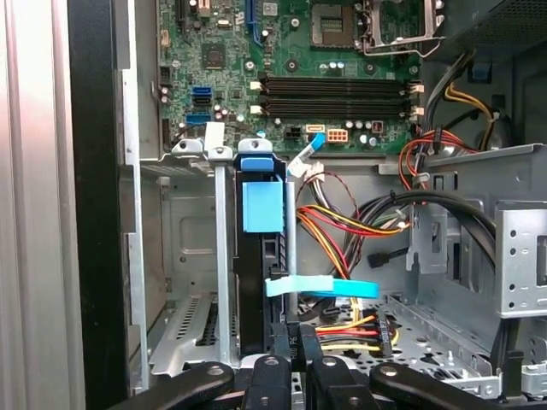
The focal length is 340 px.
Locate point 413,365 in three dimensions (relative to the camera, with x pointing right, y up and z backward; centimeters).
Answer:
(9.1, -10.1, -21.8)

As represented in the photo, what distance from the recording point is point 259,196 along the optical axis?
0.174 m

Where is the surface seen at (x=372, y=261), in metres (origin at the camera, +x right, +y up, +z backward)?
(0.100, -0.053, -0.343)

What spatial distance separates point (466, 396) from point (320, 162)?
249 millimetres

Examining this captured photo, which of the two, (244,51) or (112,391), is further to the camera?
(244,51)

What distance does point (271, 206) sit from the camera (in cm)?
17.5

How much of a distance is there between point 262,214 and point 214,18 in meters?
0.223

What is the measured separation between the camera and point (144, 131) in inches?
10.26

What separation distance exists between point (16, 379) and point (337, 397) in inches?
14.47

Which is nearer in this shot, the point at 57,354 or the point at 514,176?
the point at 514,176

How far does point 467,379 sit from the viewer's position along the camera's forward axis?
0.180 m

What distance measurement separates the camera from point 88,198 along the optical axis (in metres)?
0.150

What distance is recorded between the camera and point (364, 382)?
0.108 meters

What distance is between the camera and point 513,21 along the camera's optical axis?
26.0 cm

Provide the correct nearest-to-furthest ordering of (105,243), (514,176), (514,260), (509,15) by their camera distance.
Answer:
(105,243) < (514,260) < (514,176) < (509,15)

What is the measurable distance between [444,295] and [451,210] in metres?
0.085

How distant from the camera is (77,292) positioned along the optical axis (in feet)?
1.055
